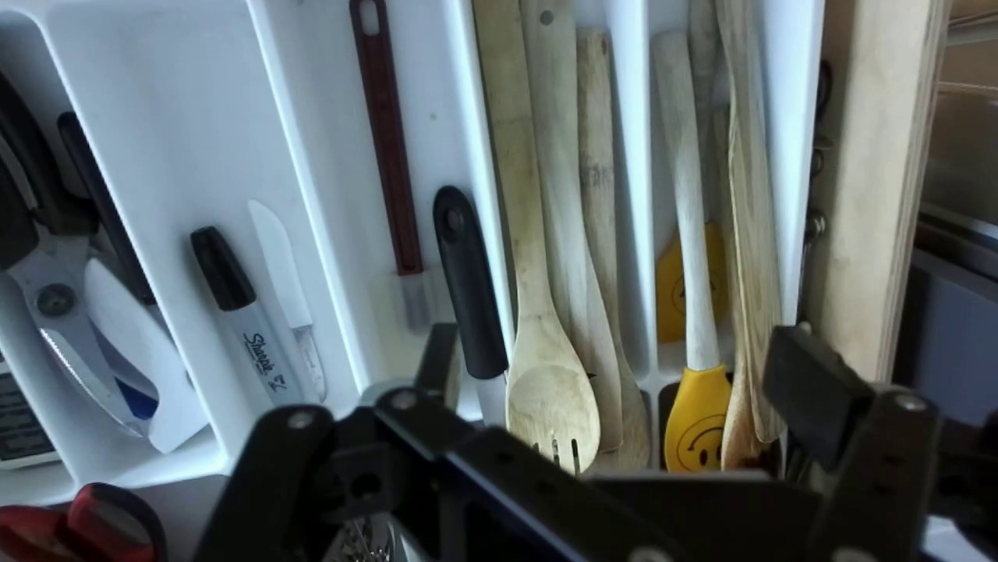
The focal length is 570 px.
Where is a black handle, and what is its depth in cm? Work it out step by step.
Position in the image: (455, 223)
Edges: (448, 185), (489, 378)
Size in pixels = sqrt((489 - 448)^2 + (378 - 185)^2) = 197 px
True size: about 12.5 cm
Distance from the camera = focal length * true size / size in pixels = 570 * 12.5 / 197 = 36.2 cm
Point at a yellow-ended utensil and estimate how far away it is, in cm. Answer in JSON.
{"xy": [695, 428], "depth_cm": 38.6}
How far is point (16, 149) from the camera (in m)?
0.290
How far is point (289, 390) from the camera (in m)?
0.385
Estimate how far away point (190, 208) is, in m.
0.334
